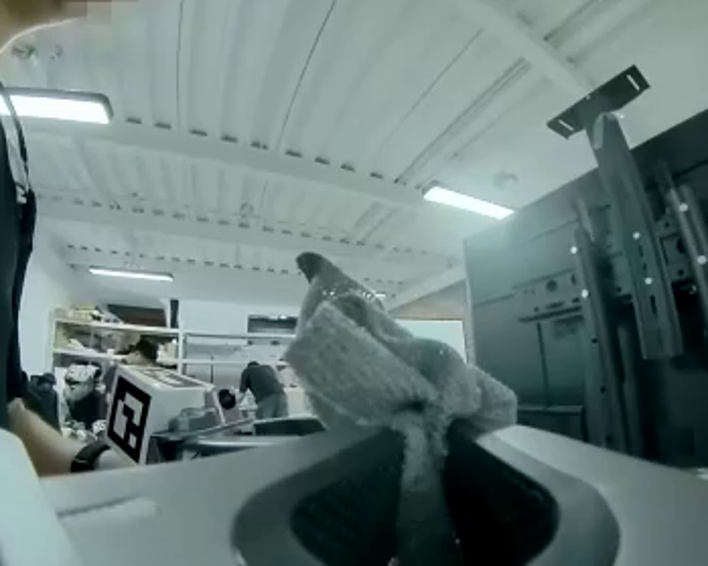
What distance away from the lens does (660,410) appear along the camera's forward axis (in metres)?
0.366

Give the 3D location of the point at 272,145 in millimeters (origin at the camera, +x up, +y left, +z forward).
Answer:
(1061, 673, 2321)

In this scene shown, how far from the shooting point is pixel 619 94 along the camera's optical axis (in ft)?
1.452

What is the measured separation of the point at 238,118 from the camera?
2039 millimetres

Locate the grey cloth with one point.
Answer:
(394, 349)

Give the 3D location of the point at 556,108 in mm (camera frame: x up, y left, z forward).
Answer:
(1237, -1363, 1617)

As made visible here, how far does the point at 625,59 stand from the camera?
109.1cm

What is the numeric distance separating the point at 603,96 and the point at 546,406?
0.770 metres

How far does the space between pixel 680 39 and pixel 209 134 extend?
3.293m

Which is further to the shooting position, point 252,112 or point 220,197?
point 220,197

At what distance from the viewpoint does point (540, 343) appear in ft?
2.256

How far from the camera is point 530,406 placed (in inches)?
27.42

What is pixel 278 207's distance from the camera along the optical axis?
328.1cm

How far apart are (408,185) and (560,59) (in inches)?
68.66

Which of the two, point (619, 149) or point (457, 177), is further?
point (457, 177)

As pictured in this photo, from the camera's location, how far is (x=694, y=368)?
0.315 metres

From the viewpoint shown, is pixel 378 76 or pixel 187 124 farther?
pixel 187 124

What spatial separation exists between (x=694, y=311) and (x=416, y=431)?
59.7cm
